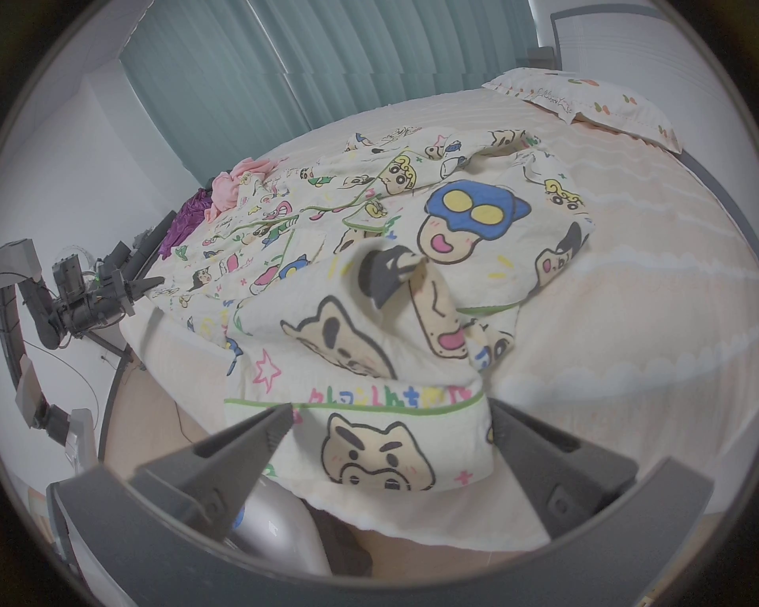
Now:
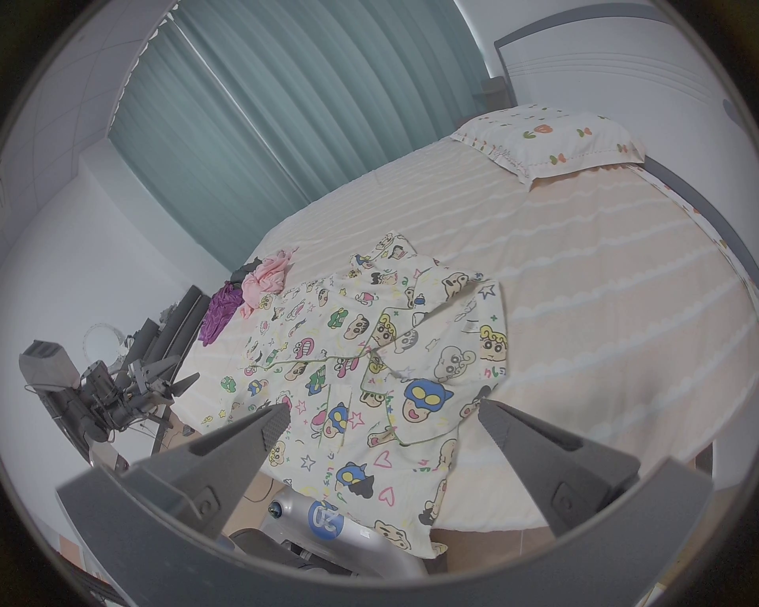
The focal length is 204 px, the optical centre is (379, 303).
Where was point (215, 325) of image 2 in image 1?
[177, 234]
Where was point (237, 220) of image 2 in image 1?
[231, 144]
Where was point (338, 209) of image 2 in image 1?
[343, 128]
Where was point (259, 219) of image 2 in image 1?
[254, 145]
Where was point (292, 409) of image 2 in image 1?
[216, 298]
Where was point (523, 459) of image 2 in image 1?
on the gripper
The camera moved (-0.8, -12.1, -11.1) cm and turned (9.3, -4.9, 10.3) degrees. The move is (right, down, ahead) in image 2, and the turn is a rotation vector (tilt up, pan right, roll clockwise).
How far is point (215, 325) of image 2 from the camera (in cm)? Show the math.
Match in image 1: (177, 234)
Lens distortion: too large to triangulate
Estimated depth ≈ 71.6 cm
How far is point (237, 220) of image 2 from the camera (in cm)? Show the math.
Match in image 1: (231, 144)
Lens distortion: too large to triangulate
Estimated depth ≈ 181.6 cm
